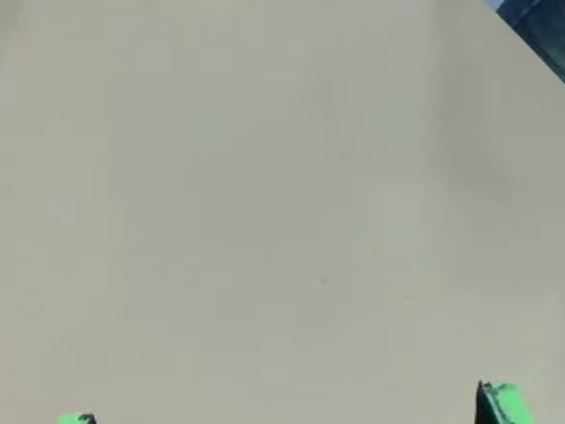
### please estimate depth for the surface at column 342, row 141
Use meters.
about 0.510 meters

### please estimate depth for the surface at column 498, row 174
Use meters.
about 0.514 meters

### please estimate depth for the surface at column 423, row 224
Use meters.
about 0.500 meters

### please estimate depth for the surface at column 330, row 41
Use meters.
about 0.531 meters

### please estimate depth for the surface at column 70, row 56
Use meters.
about 0.511 meters

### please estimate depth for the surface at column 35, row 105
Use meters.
about 0.499 meters

